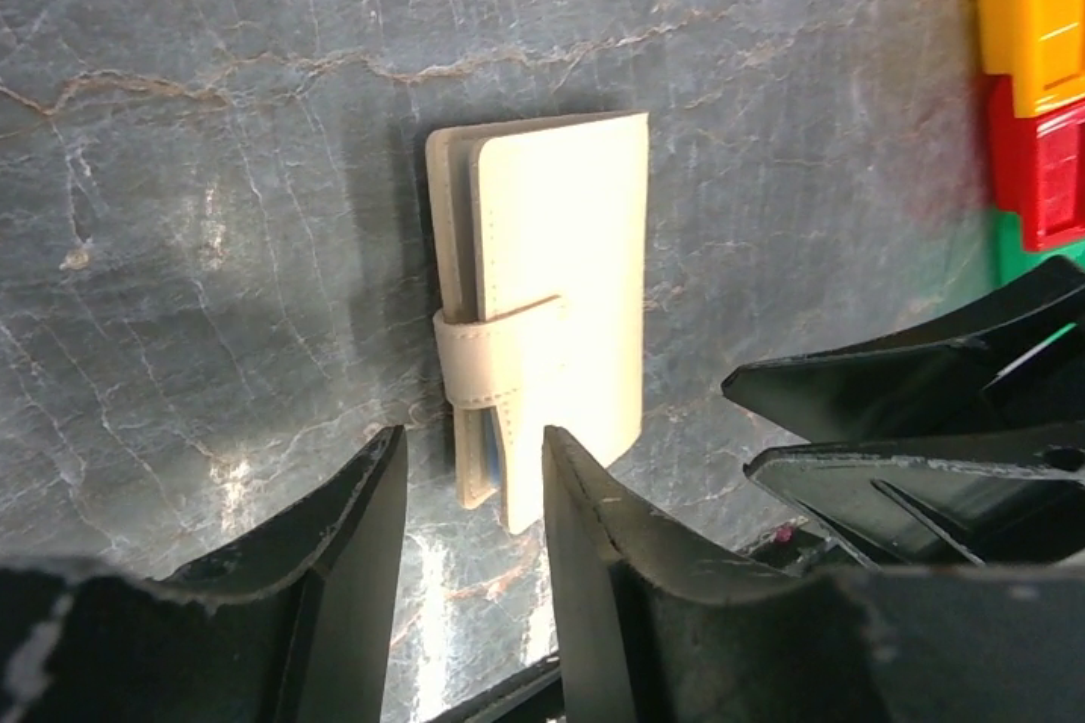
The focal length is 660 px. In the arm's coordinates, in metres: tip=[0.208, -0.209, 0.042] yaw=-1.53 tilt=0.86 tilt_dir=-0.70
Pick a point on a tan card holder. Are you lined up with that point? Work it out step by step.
Tan card holder: at (536, 182)
Going straight down, the gripper lands at: (394, 402)
Gap right in the image ≈ 0.023 m
Gap up in the image ≈ 0.057 m
Image right, in the arm's axes = (cos(yaw), sin(yaw)) = (cos(-1.53), sin(-1.53)) = (0.041, -0.999)
Image up, in the arm's axes = (-sin(yaw), cos(yaw)) = (0.999, 0.041)
Move = gap right · image right + gap up · image up = 0.023 · (0.041, -0.999) + 0.057 · (0.999, 0.041) = (0.058, -0.021) m
New position = tip + move = (0.208, -0.209) + (0.058, -0.021) = (0.266, -0.230) m
Distance to move = √(0.058² + (-0.021)²) = 0.062 m
Lined up (within 0.02 m)? 0.062 ≥ 0.02, so no
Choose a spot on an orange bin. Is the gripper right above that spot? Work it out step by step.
Orange bin: at (1044, 34)
Going straight down, the gripper lands at: (394, 402)
Gap right in the image ≈ 0.343 m
Gap up in the image ≈ 0.123 m
Image right, in the arm's axes = (cos(yaw), sin(yaw)) = (cos(-1.53), sin(-1.53)) = (0.041, -0.999)
Image up, in the arm's axes = (-sin(yaw), cos(yaw)) = (0.999, 0.041)
Move = gap right · image right + gap up · image up = 0.343 · (0.041, -0.999) + 0.123 · (0.999, 0.041) = (0.137, -0.338) m
New position = tip + move = (0.208, -0.209) + (0.137, -0.338) = (0.345, -0.547) m
Distance to move = √(0.137² + (-0.338)²) = 0.365 m
Lined up (within 0.02 m)? 0.365 ≥ 0.02, so no
